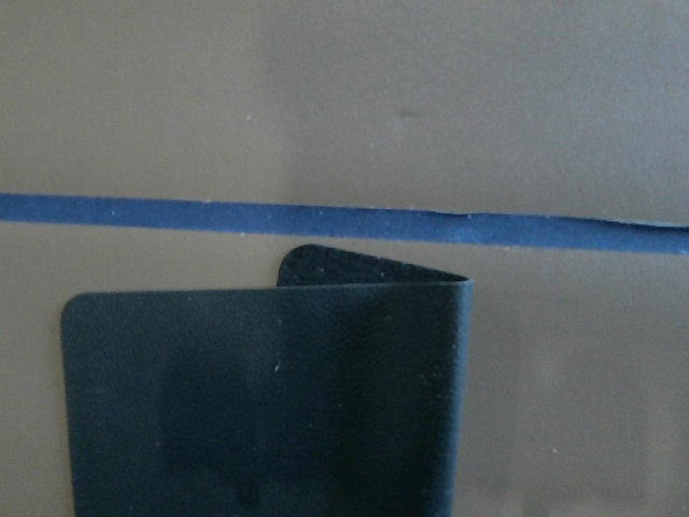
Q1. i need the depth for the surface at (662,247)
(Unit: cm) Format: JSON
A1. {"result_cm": 15.0}

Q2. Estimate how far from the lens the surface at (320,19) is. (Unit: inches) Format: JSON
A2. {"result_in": 6.3}

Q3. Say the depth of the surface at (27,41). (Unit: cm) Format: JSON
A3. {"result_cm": 17.2}

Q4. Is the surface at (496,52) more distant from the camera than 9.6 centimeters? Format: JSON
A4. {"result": true}

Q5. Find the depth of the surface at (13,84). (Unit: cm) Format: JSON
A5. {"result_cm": 17.3}

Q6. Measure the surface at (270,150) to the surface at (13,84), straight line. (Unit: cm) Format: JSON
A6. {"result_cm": 9.5}

